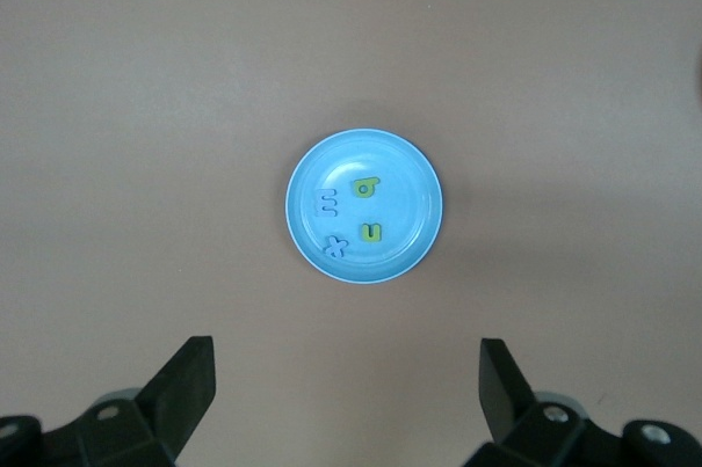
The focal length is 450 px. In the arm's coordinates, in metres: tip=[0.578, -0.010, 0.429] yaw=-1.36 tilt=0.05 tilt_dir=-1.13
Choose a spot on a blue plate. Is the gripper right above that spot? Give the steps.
Blue plate: pixel (364, 201)
Going straight down, the gripper lands at: (353, 215)
Error right in the image: about 0.016 m
Error up in the image: about 0.019 m
Image right, in the arm's axes = (cos(yaw), sin(yaw)) = (cos(-1.36), sin(-1.36)) = (0.209, -0.978)
Image up, in the arm's axes = (-sin(yaw), cos(yaw)) = (0.978, 0.209)
Move = error right * image right + error up * image up = 0.016 * (0.209, -0.978) + 0.019 * (0.978, 0.209) = (0.022, -0.012) m
Target = tip + move = (0.578, -0.010) + (0.022, -0.012) = (0.600, -0.022) m
Length of the move = sqrt(0.022^2 + (-0.012)^2) = 0.025 m
Lined up (within 0.02 m)? 0.025 >= 0.02, so no
